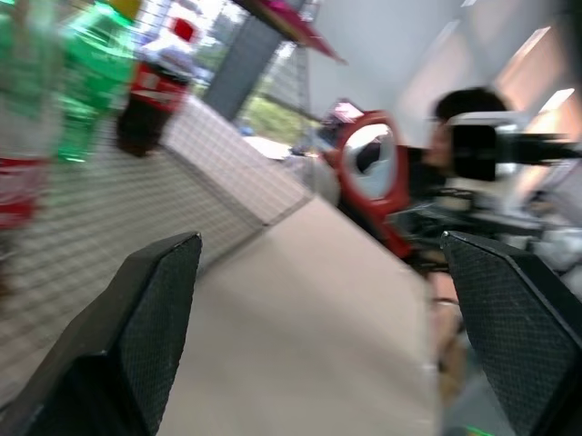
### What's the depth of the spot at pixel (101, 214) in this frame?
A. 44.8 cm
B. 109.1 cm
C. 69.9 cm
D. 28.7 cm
D

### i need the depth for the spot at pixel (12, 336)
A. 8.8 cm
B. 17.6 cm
B

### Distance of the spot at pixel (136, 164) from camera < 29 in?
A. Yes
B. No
A

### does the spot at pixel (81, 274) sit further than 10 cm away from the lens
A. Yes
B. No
A

